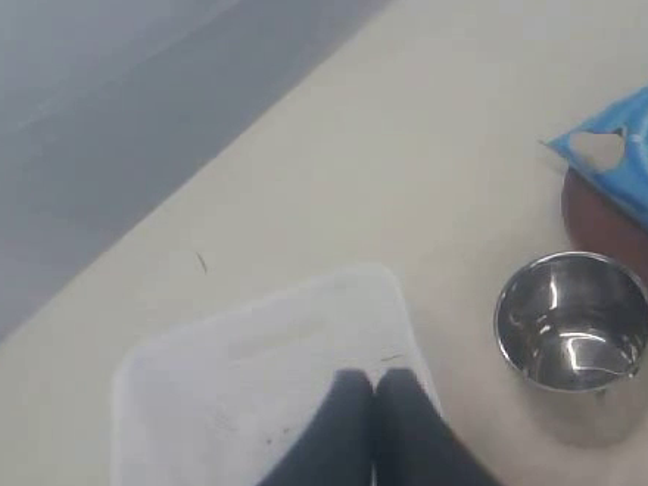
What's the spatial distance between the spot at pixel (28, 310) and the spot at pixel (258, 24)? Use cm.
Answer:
approx 28.4 cm
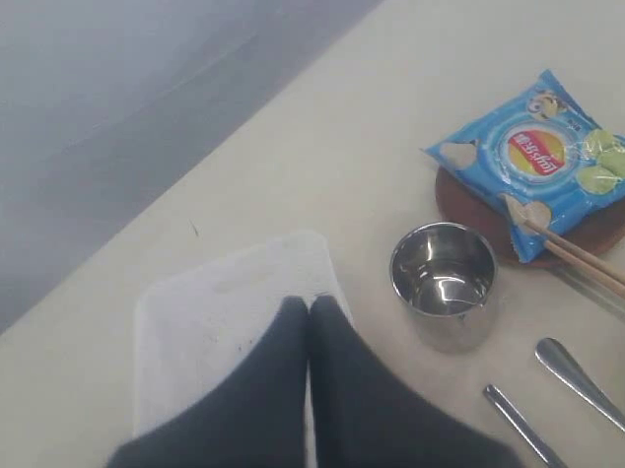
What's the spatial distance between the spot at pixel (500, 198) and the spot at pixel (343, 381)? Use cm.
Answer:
approx 31.8 cm
